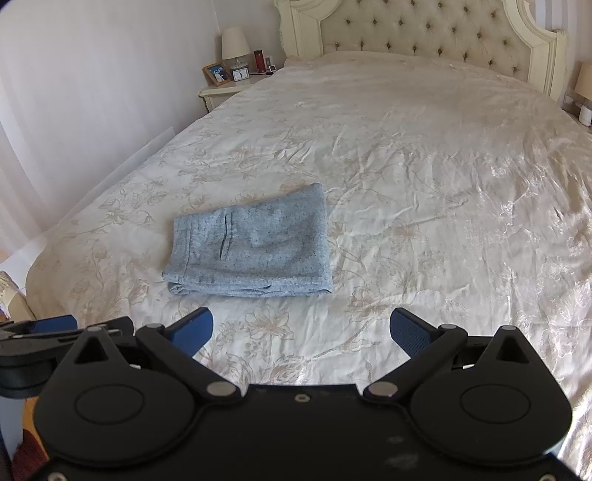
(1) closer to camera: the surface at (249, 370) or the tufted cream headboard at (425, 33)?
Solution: Looks like the surface at (249, 370).
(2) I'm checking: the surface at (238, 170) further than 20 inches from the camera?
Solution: Yes.
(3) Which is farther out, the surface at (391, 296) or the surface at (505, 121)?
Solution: That would be the surface at (505, 121).
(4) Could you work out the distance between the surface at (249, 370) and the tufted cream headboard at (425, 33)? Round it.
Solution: approx 75 inches
